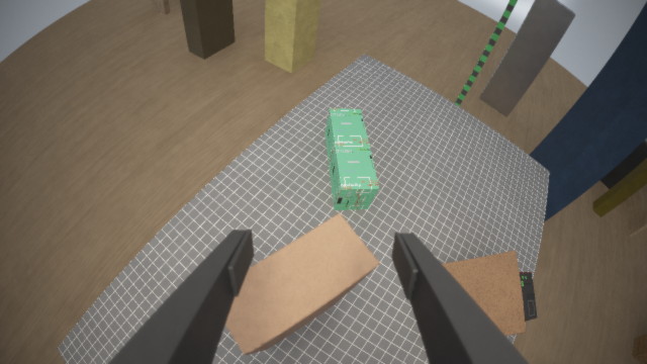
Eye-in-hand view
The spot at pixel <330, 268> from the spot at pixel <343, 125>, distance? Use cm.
27.6 cm
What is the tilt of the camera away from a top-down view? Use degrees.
33°
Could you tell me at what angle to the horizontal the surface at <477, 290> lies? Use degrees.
38°
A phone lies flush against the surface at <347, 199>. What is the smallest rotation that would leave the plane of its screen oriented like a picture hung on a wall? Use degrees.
0°
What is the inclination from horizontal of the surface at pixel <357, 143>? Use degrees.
0°
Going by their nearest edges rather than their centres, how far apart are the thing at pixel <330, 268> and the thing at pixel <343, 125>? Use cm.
10.1 cm
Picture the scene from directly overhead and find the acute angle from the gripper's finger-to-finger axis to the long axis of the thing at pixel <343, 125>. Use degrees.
84°
